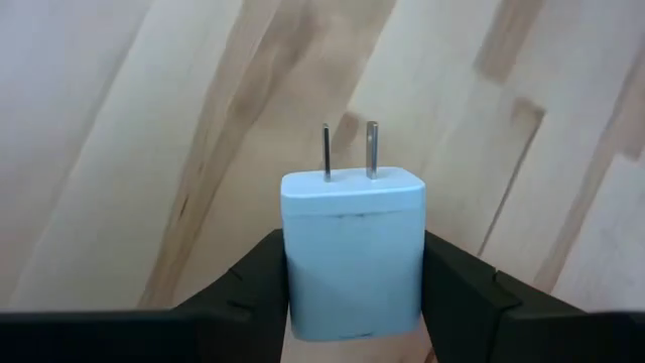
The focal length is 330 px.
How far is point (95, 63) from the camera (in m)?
0.125
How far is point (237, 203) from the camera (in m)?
0.135
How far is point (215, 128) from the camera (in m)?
0.132
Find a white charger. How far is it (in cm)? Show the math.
Pixel: (353, 212)
Opposite edges: (285, 235), (423, 226)
Span in pixels = √((423 - 285)² + (235 - 226)²) = 138 px
True span ≈ 3.6 cm
Depth = focal length · true span / span in pixels = 330 · 3.6 / 138 = 8.6 cm
